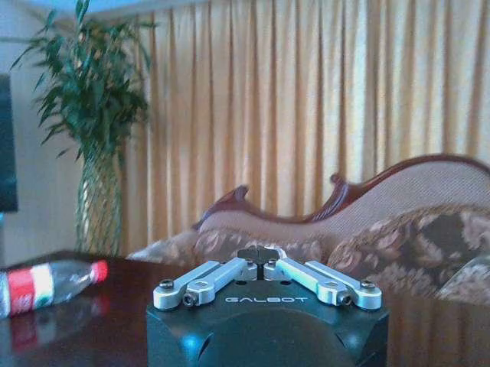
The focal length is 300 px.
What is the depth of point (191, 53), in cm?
249.6
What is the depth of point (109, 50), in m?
2.02
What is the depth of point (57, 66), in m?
2.01
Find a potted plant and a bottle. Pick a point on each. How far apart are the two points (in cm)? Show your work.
Potted plant: at (90, 101), depth ≈ 192.0 cm
Bottle: at (50, 283), depth ≈ 47.1 cm
Offset across the image ≈ 96.9 cm
Depth offset = 192.0 − 47.1 = 144.9 cm
Straight-line distance = √(offset across the image² + depth offset²) = √(96.9² + 144.9²) = 174.3 cm
